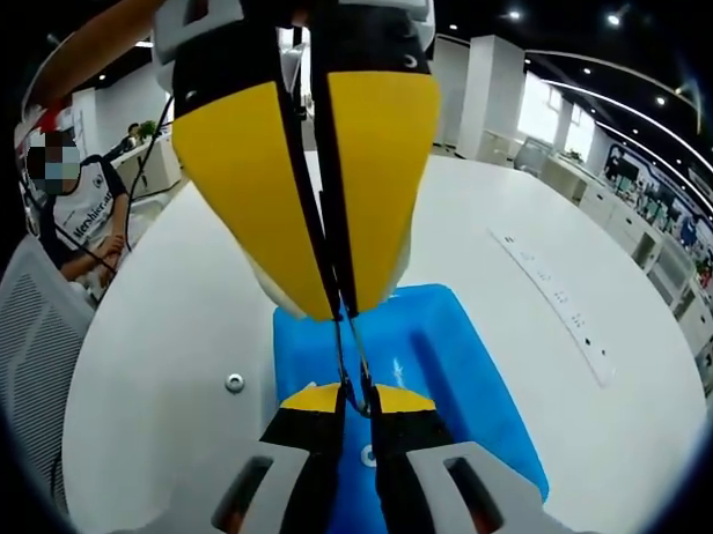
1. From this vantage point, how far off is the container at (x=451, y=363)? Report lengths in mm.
153 mm.
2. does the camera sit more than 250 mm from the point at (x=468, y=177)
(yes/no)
Yes.
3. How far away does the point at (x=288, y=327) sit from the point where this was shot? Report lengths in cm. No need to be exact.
14 cm.
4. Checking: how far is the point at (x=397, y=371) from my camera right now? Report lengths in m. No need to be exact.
0.17 m.
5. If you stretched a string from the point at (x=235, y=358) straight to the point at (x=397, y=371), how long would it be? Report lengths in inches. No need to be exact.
5 in.
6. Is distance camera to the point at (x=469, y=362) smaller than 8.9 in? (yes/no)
Yes.
